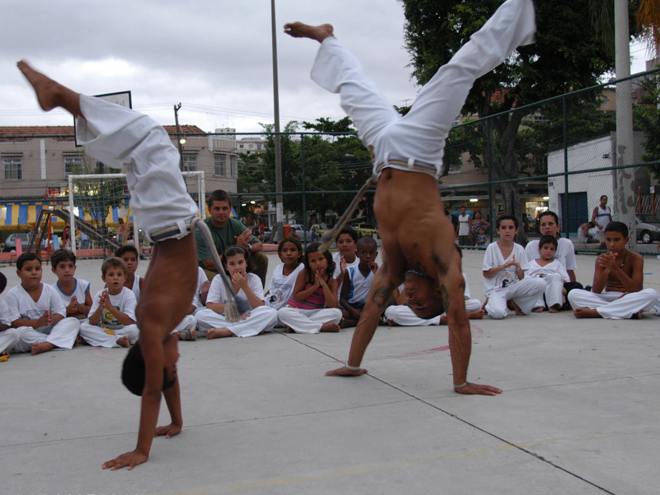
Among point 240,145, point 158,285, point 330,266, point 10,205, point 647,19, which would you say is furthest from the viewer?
point 240,145

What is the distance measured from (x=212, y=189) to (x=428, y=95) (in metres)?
28.4

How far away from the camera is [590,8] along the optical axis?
14153mm

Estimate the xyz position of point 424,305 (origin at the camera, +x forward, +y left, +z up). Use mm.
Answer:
(3442, -514, -313)

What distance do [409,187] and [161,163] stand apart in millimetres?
1374

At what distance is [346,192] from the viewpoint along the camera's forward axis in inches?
551

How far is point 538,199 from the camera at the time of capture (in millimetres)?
16643

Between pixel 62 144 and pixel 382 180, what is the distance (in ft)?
118

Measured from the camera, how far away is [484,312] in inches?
253

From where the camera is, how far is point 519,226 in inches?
567

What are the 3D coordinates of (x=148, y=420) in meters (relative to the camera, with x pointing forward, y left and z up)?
(2.51, 0.73, -0.70)

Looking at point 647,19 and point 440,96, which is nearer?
point 440,96

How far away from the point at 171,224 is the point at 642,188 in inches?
443

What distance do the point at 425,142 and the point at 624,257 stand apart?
153 inches

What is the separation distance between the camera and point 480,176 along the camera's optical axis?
14.8 meters

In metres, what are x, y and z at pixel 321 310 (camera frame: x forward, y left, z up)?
(5.83, 0.08, -0.58)

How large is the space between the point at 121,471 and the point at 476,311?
4505 millimetres

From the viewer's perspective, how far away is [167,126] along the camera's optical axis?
3135 cm

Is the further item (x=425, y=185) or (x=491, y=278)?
(x=491, y=278)

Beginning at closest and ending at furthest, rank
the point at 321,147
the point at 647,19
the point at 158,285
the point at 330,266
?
1. the point at 158,285
2. the point at 330,266
3. the point at 647,19
4. the point at 321,147

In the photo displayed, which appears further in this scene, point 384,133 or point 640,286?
point 640,286

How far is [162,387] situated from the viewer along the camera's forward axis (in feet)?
8.61

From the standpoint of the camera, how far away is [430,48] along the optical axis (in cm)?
2186
